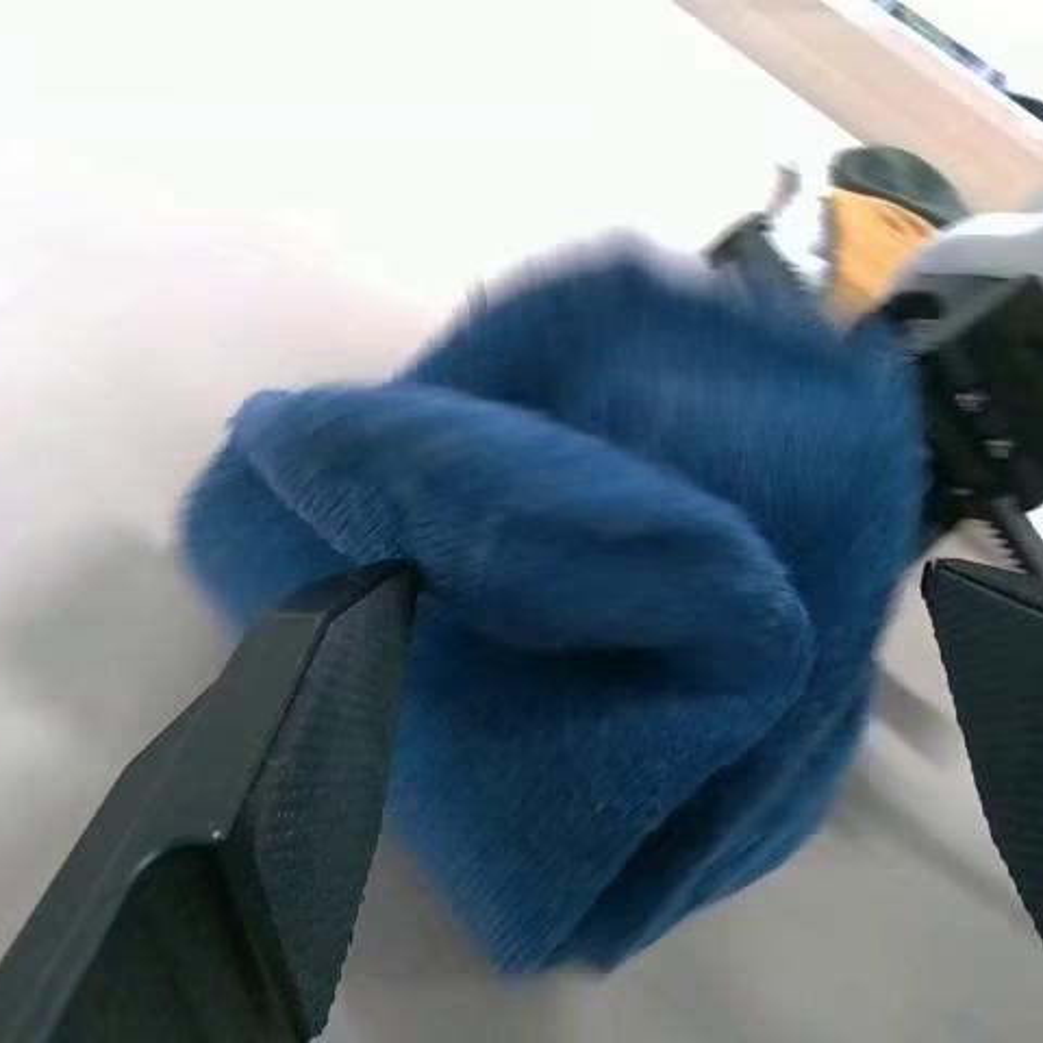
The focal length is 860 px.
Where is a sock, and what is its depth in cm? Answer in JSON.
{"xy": [592, 633], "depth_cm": 9.9}
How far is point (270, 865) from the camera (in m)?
0.061
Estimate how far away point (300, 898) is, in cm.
6.6
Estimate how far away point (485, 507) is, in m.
0.095
